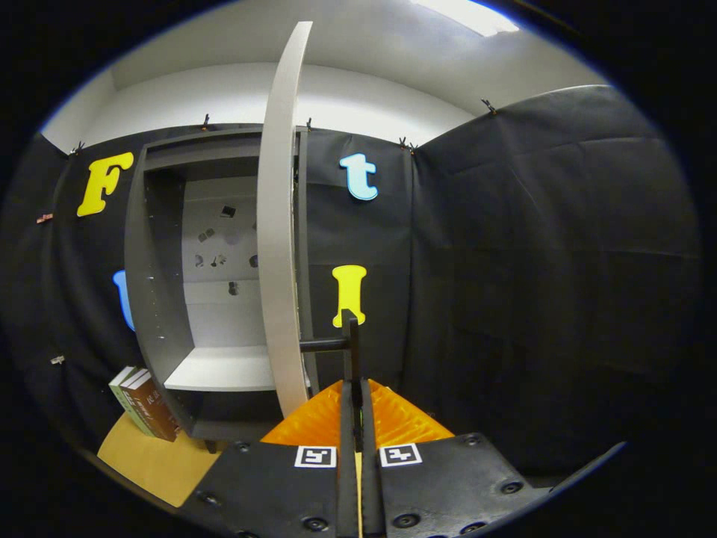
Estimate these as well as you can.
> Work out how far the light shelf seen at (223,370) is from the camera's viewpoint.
Estimated at 19.8 in.
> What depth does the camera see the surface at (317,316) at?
That's 43.6 in.
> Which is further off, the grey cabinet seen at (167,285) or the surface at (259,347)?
That's the surface at (259,347).
